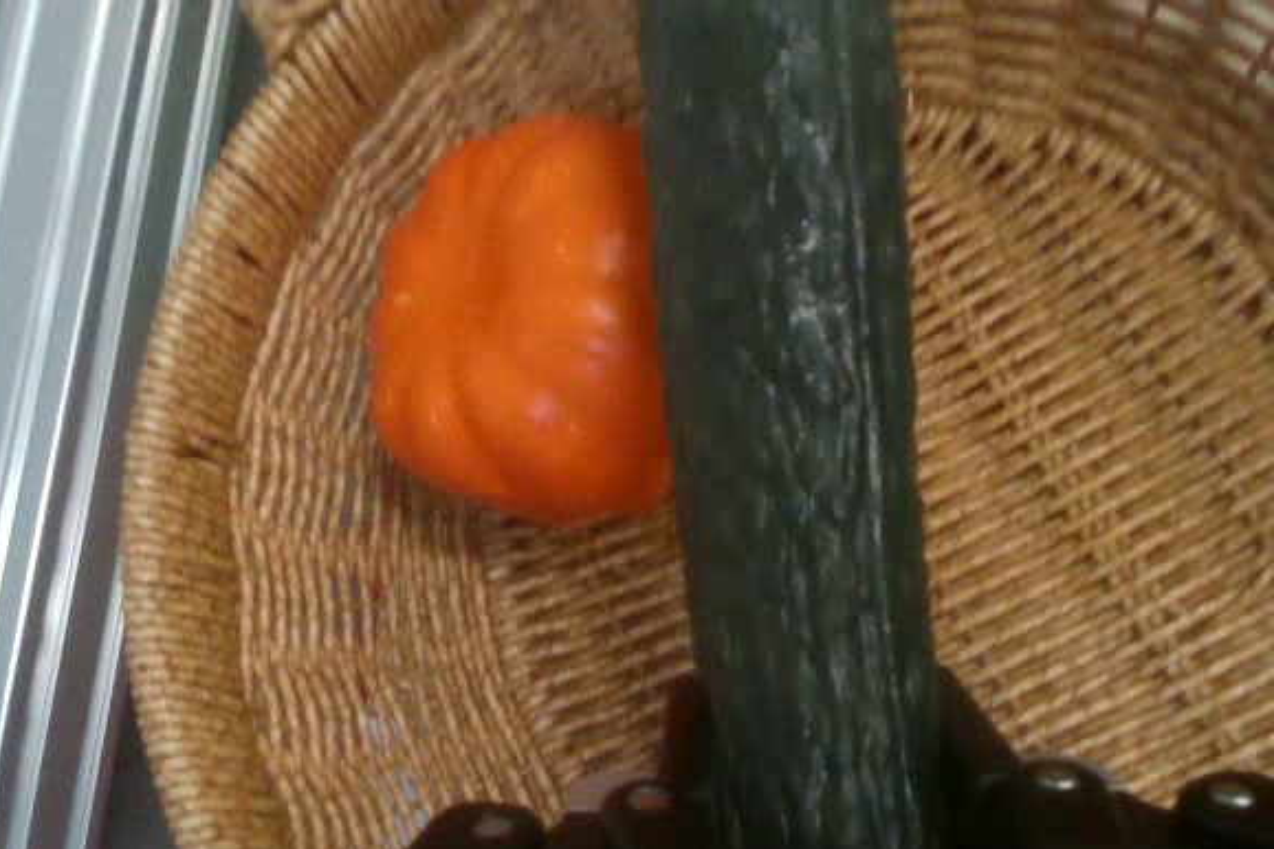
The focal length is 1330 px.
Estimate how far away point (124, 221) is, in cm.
33.4
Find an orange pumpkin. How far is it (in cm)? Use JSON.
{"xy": [518, 320], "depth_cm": 24.5}
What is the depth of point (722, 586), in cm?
15.6
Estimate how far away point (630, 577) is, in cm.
28.7
